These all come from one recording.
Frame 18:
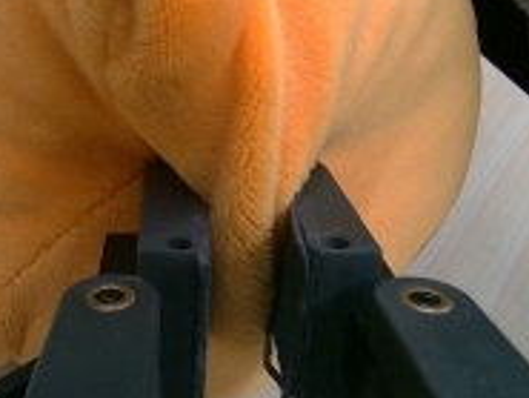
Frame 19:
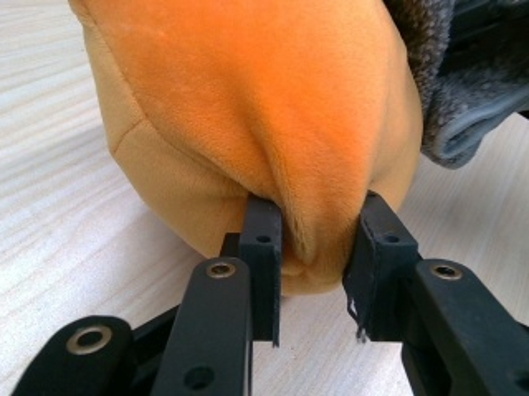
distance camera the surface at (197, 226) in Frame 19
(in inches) 4.1 inches.
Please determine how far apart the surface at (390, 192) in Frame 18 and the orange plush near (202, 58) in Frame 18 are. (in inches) 2.3 inches.
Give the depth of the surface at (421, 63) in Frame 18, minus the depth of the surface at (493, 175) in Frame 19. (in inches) -6.1 inches.
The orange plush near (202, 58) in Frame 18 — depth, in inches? 3.1 inches.
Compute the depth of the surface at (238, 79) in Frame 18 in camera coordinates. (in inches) 3.2 inches.
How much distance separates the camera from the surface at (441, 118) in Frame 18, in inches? 5.0 inches.
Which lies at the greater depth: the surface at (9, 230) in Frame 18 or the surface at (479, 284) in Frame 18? The surface at (479, 284) in Frame 18.
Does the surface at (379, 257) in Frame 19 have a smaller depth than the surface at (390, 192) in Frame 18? Yep.
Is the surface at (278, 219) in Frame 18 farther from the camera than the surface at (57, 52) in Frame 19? Nope.
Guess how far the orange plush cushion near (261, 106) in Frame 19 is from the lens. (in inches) 3.1 inches.
